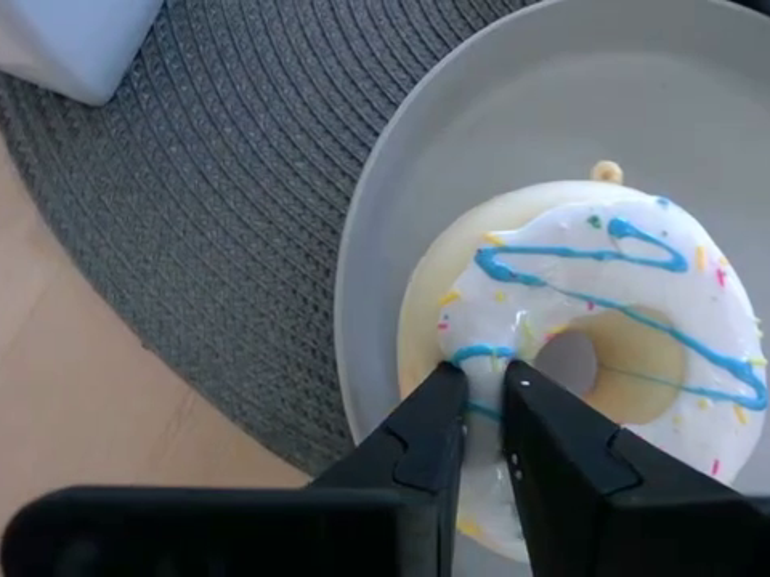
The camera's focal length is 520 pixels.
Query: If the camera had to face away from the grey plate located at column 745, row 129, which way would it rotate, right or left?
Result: Left.
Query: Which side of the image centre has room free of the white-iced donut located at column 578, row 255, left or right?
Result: Left.
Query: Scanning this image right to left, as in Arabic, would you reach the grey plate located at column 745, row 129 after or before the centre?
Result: Before.
